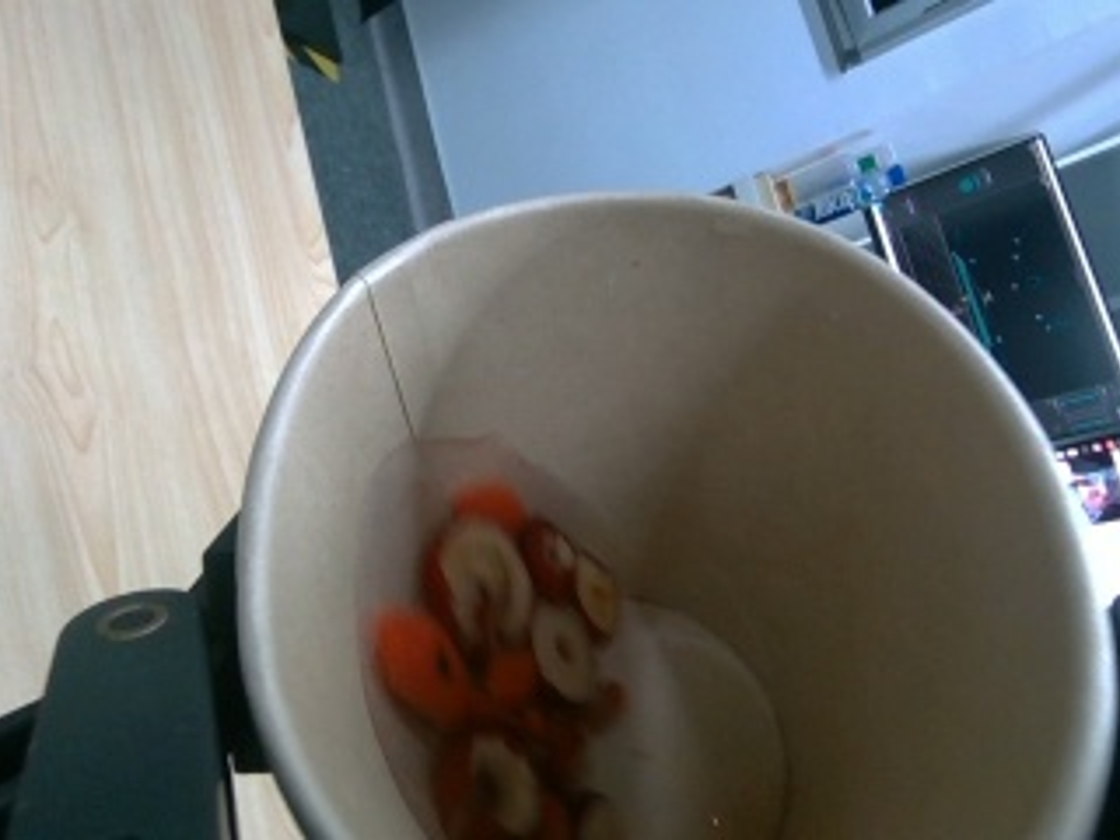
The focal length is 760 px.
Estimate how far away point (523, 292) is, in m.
0.096
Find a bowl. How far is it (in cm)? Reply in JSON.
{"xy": [656, 355], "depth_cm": 10.9}
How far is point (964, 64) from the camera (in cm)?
120.1
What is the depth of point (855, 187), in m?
1.461
